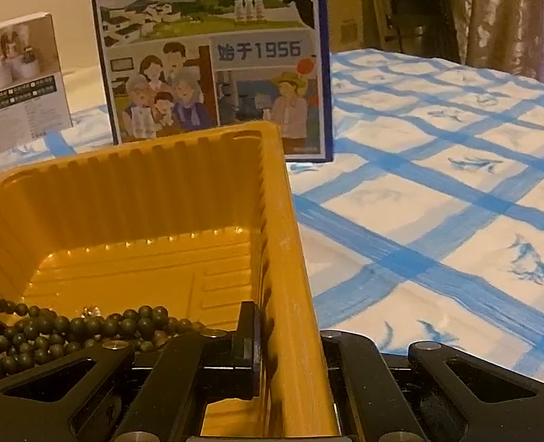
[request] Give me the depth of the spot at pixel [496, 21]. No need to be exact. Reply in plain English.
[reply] Looks like 56 inches.
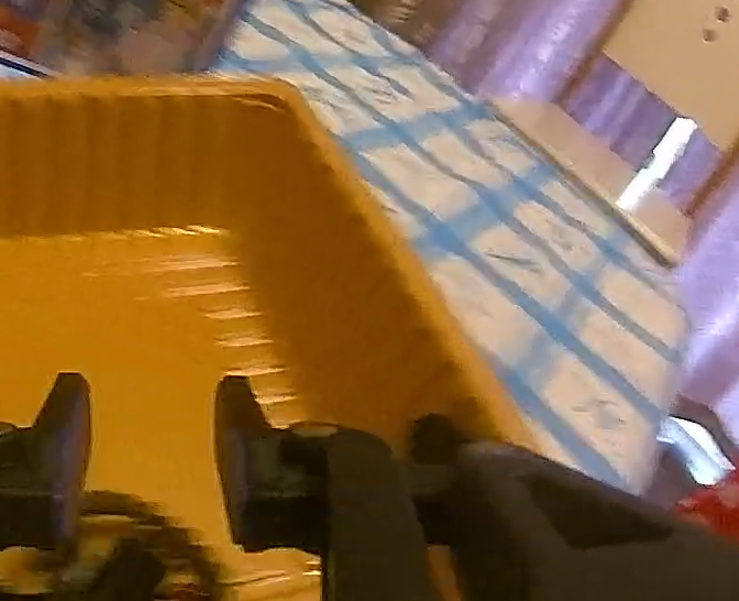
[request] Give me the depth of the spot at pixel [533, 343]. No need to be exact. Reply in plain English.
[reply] Looks like 22 inches.
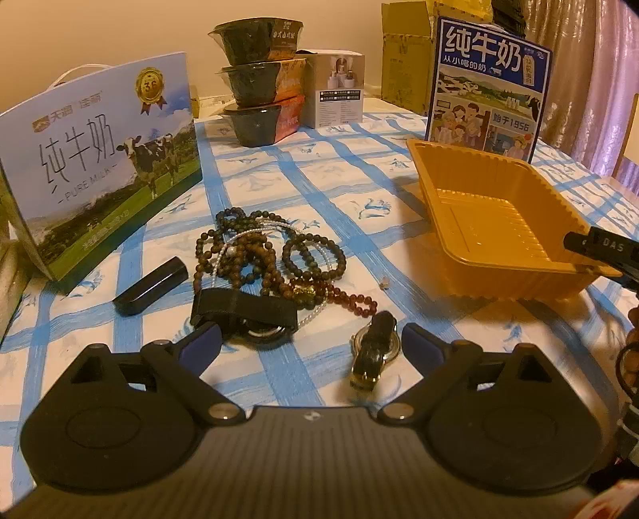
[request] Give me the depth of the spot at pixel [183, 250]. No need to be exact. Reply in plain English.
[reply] Looks like 11 inches.
